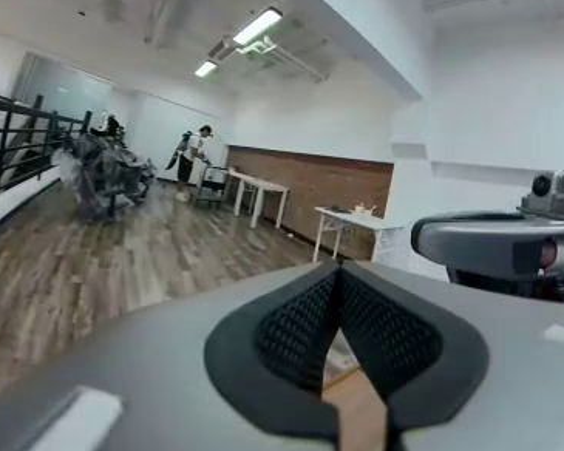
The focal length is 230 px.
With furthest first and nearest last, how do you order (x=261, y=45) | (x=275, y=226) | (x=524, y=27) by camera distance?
(x=275, y=226) → (x=261, y=45) → (x=524, y=27)

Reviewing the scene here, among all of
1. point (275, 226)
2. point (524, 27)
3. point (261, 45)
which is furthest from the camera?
point (275, 226)

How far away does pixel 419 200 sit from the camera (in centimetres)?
215.6

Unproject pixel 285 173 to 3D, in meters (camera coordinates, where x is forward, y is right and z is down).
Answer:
(4.266, 0.041, -0.941)

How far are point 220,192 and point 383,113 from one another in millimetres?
3672

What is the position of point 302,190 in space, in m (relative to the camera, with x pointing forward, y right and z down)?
(3.904, 0.328, -0.573)

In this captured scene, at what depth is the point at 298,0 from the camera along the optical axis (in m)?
0.989

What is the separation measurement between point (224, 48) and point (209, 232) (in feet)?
9.471

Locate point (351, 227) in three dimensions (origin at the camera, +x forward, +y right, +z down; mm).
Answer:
(3088, 919, 57)

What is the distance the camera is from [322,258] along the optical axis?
3174 millimetres

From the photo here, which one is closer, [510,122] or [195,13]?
[510,122]

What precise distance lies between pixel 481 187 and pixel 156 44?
6.825m

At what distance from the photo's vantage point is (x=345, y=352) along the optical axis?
59.05 inches

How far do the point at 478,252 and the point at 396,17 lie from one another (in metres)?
2.273

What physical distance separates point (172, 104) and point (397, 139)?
5.188m

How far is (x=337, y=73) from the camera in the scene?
3.098 m

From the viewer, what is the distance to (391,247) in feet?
7.790

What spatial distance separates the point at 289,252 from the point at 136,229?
1.905m

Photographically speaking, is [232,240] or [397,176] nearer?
[397,176]

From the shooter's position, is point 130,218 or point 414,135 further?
point 130,218

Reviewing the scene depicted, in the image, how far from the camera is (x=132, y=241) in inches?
94.40

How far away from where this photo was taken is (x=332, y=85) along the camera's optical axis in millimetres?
3182

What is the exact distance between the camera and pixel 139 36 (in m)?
3.994
